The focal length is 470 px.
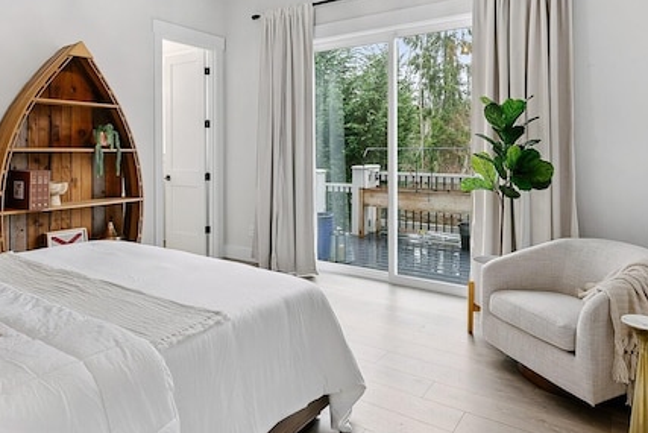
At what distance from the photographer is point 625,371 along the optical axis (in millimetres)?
2011

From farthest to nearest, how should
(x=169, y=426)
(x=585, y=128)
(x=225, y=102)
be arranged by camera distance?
(x=225, y=102) > (x=585, y=128) > (x=169, y=426)

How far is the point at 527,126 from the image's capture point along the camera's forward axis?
322cm

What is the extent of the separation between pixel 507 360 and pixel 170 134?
4249mm

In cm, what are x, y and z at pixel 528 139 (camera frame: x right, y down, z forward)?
(147, -56, 325)

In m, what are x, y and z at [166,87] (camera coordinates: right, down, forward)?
(-1.82, -1.51, 5.34)

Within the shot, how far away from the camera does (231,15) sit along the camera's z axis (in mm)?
4960

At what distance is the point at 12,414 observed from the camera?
107 cm

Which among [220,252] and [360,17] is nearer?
[360,17]

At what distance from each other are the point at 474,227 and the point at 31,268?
2815mm

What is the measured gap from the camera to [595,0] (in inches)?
118

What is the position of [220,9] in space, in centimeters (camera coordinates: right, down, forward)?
(-112, -225, 492)

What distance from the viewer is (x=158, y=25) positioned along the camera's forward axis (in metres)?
4.33

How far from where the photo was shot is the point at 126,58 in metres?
4.14

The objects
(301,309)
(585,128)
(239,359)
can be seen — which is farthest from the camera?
(585,128)

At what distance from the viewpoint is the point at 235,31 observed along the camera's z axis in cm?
492

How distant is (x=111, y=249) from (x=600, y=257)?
8.86ft

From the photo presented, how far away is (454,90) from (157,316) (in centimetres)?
306

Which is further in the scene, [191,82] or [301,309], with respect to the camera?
[191,82]

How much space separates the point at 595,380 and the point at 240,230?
3.79m

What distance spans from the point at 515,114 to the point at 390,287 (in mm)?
1906

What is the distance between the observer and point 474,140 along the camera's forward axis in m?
3.46

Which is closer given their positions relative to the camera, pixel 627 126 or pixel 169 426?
pixel 169 426
